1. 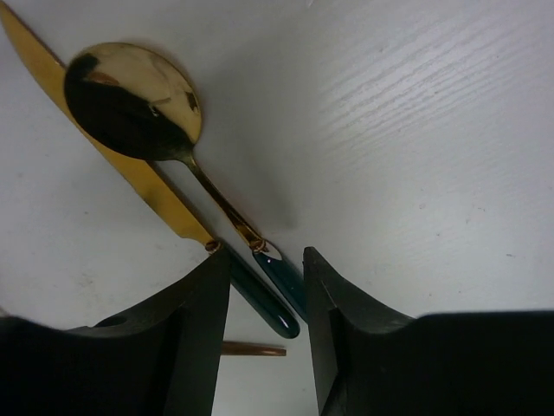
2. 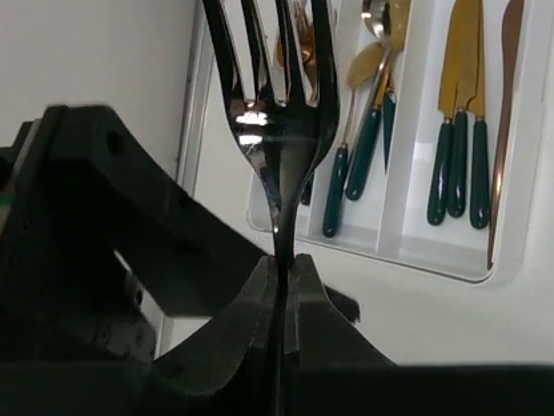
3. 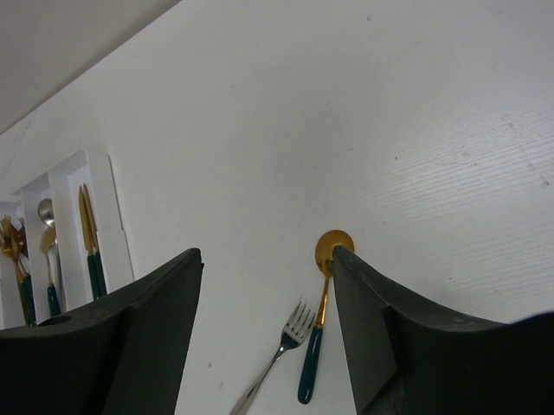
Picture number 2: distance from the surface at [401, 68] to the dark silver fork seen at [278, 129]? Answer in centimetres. Looks like 35.5 centimetres.
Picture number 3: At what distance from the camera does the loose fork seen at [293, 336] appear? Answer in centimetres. The loose fork seen at [293, 336] sits about 37.0 centimetres away.
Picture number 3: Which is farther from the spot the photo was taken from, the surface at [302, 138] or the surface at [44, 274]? The surface at [44, 274] is more distant.
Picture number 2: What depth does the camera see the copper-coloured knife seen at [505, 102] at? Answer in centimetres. It's roughly 37.9 centimetres from the lens.
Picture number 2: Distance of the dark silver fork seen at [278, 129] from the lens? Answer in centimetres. Depth: 12.9 centimetres.
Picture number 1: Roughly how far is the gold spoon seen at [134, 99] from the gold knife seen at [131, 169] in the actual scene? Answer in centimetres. Roughly 3.5 centimetres.
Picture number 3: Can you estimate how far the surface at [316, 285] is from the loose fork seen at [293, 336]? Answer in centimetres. Looks like 6.3 centimetres.
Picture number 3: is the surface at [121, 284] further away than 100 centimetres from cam No
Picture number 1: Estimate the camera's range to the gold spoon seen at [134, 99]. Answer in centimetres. That's 11.6 centimetres.
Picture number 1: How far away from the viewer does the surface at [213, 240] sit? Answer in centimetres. 16.7 centimetres.
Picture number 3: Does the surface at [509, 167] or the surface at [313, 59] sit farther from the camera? The farther one is the surface at [313, 59].
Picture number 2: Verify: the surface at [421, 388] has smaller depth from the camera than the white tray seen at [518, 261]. Yes
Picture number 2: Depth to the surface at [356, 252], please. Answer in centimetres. Depth: 44.7 centimetres.
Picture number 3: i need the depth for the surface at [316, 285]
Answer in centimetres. 36.3 centimetres, roughly.
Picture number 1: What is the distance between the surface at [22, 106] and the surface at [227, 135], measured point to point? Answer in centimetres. Around 7.8 centimetres.
